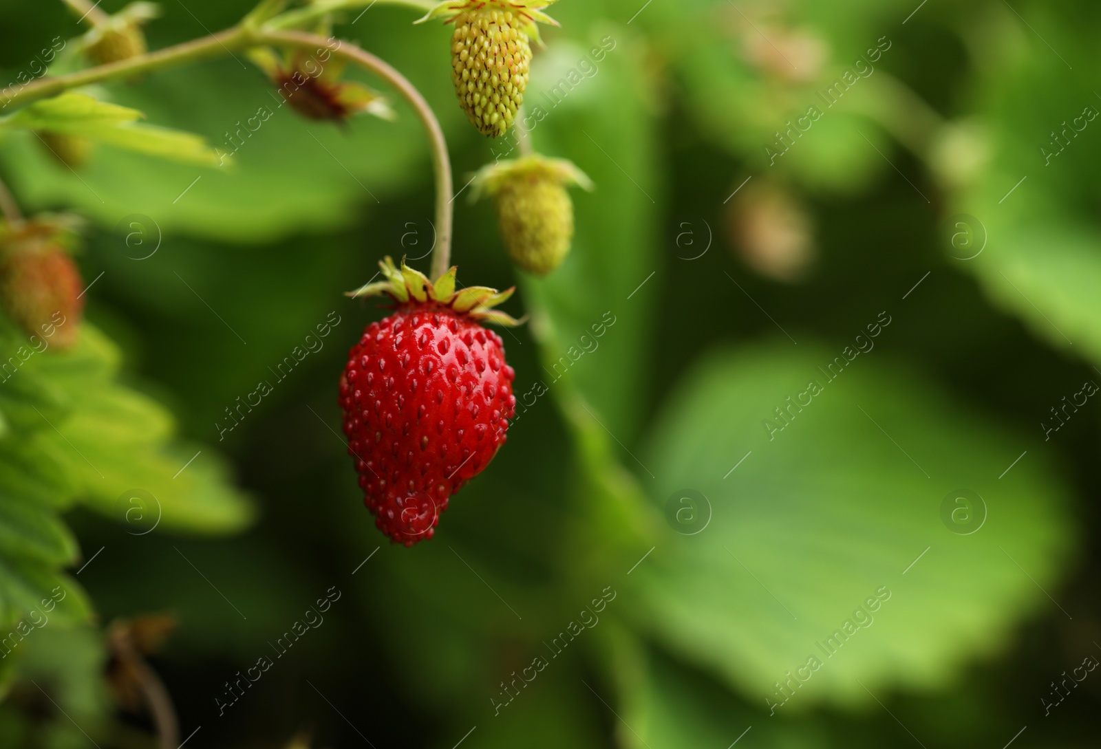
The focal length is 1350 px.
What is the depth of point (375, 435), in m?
0.102
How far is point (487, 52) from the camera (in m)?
0.091
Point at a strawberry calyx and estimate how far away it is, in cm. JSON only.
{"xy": [438, 294], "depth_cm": 10.1}
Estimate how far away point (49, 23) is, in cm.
15.0
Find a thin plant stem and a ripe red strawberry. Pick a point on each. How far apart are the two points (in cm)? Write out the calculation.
Thin plant stem: at (425, 121), depth ≈ 9.8 cm
Ripe red strawberry: at (424, 398), depth ≈ 10.1 cm
Difference in the image plane ≈ 2.0 cm
Depth difference = 10.1 − 9.8 = 0.3 cm
Distance = √(difference in the image plane² + depth difference²) = √(2.0² + 0.3²) = 2.0 cm
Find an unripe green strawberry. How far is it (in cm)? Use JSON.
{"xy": [534, 208], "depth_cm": 10.6}
